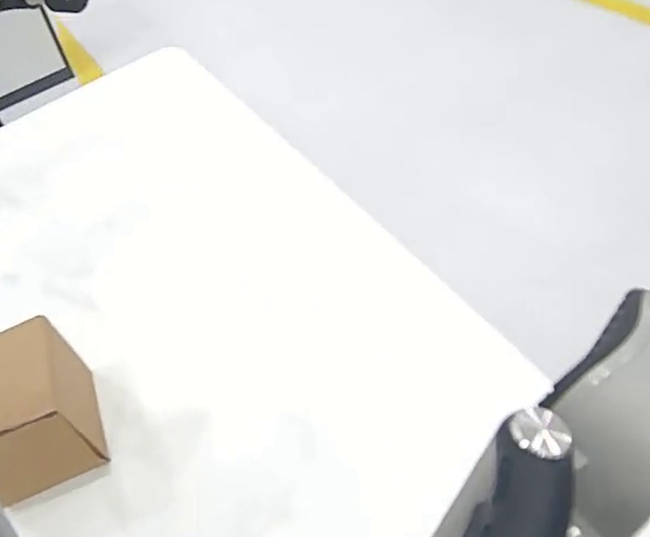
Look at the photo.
What distance separates the point at (483, 136) from the camera?

150.1 centimeters

Camera-to-carton range? If it isn't there, say "N/A".

33.0 centimeters

need distance the point at (46, 486) to the tabletop near (226, 196)
If it isn't there, say "N/A".

29.5 centimeters

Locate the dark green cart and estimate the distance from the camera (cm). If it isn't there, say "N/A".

N/A

